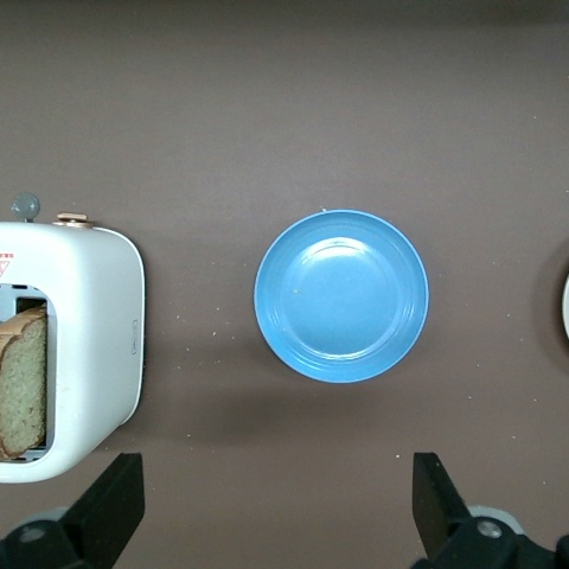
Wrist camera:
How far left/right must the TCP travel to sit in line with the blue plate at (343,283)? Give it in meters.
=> right 0.050
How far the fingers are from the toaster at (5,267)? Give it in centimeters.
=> 32.6
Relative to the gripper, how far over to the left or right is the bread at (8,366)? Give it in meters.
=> left 0.210
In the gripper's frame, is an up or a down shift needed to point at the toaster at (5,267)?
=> up
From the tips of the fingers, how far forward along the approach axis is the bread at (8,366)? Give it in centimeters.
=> 16.8
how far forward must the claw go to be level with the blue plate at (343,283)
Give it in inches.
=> 15.0
